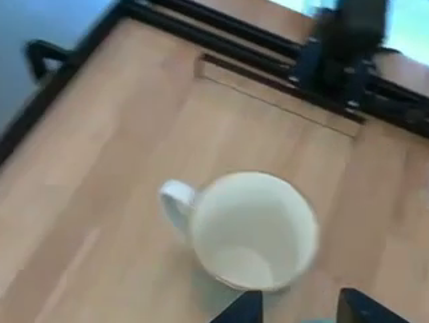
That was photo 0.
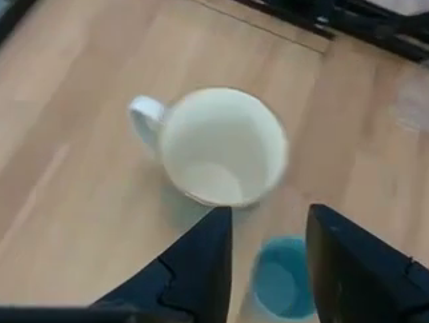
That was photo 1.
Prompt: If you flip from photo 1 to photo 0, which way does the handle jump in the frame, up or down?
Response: down

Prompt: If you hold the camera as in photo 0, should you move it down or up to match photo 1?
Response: down

